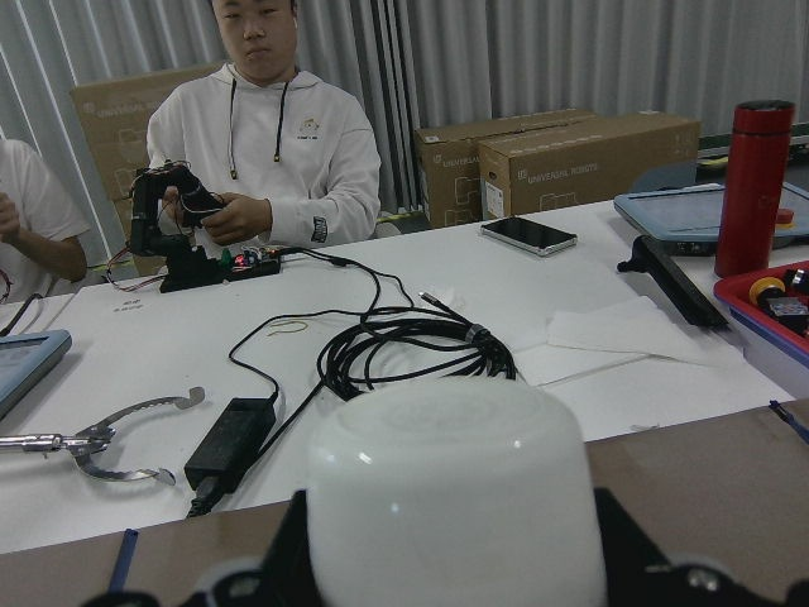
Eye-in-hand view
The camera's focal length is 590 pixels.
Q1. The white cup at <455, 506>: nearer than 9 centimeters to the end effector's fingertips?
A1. yes

